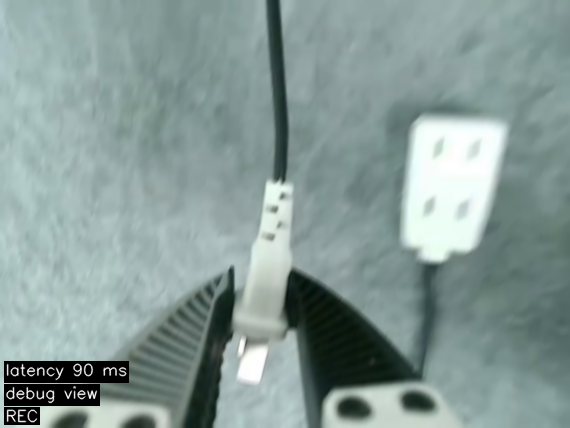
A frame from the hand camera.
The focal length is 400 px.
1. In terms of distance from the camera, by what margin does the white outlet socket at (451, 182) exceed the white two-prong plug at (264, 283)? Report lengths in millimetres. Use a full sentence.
Along the optical axis, the white outlet socket at (451, 182) is offset behind the white two-prong plug at (264, 283) by 33 millimetres.
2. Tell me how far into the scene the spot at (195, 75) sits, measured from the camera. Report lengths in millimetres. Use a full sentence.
Judging by eye, the spot at (195, 75) is 179 millimetres from the camera.
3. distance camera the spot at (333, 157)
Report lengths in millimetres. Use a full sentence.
The spot at (333, 157) lies at roughly 175 millimetres from the camera.
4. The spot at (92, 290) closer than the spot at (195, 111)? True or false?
False.
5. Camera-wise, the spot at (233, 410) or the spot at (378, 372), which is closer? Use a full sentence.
Depth-wise, of the spot at (233, 410) and the spot at (378, 372), the nearer is the spot at (378, 372).
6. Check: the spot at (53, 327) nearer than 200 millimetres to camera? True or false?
False.
